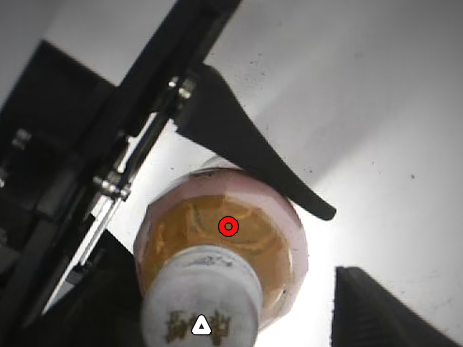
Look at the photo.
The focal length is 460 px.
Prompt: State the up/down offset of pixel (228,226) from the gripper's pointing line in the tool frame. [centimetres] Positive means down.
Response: -0.9

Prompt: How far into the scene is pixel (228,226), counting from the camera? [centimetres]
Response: 14.3

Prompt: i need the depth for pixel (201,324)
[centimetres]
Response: 11.0

